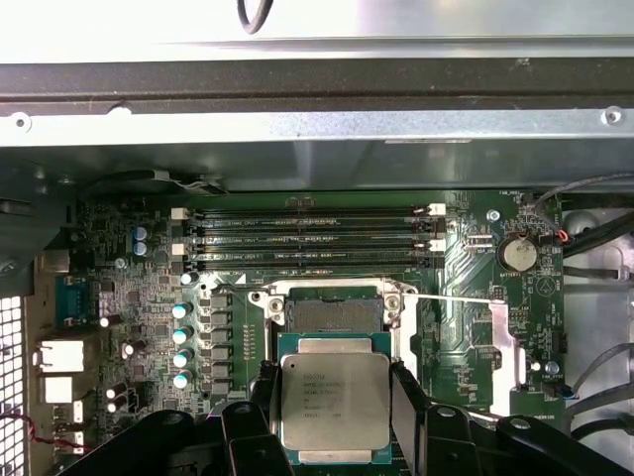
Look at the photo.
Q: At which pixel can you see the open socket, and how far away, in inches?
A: (330, 313), 9.4 in
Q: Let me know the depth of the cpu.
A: Approximately 5.9 in.
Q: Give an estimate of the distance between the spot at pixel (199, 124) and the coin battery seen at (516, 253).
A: Approximately 8.3 in.
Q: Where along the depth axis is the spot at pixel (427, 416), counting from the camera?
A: Approximately 4.1 in.
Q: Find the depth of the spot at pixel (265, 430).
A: Approximately 3.7 in.
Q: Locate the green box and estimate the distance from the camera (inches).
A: Not in the image.
